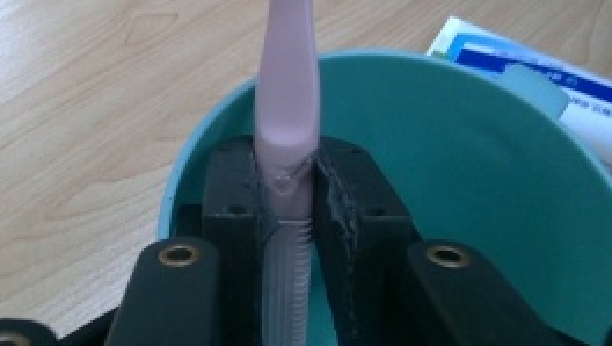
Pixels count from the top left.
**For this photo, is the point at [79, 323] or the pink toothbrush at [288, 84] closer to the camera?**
Closer: the pink toothbrush at [288, 84]

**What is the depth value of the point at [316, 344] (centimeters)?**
It's about 16.8 cm away.

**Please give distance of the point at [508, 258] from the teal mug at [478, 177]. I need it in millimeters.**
Just about 18 mm.

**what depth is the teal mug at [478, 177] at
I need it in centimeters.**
The teal mug at [478, 177] sits about 10.6 cm away.

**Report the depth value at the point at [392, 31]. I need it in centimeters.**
26.2 cm or so.

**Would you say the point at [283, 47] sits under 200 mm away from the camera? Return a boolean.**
True

